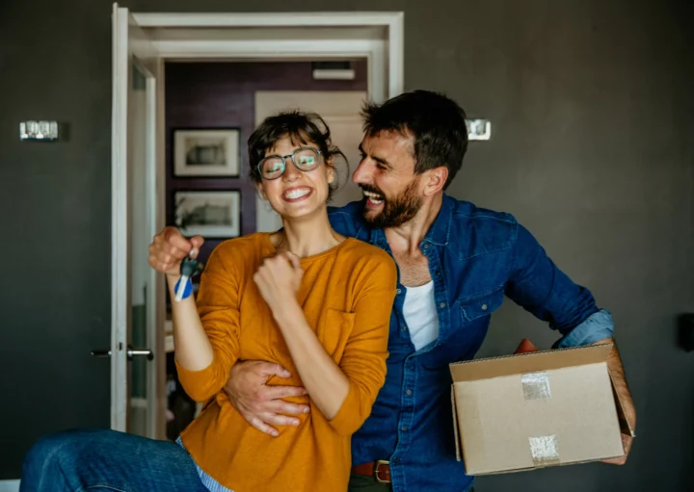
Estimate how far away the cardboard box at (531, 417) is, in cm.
135.4
